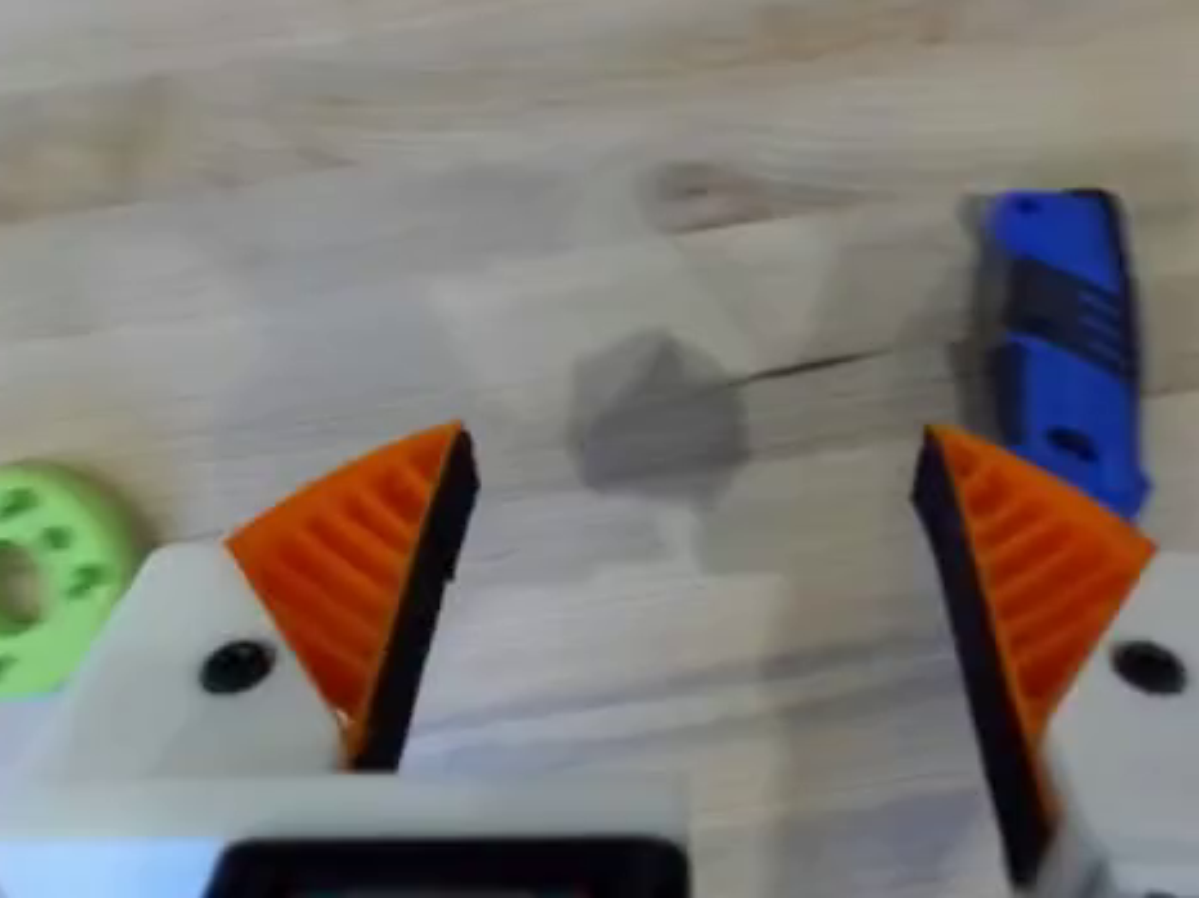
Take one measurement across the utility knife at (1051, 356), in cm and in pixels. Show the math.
Actual span ≈ 5.0 cm
Edge pixels: (992, 360), (1138, 351)
Apparent span = √((1138 - 992)² + (360 - 351)²) = 146 px
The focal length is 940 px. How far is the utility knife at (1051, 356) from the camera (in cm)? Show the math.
Distance = focal length · actual span / apparent span = 940 · 5.0 / 146 = 32.2 cm
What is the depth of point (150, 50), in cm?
37.0
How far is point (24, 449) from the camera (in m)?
0.375
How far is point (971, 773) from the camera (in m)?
0.376
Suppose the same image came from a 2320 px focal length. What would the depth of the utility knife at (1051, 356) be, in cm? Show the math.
Distance = focal length · actual span / apparent span = 2320 · 5.0 / 146 = 79.5 cm
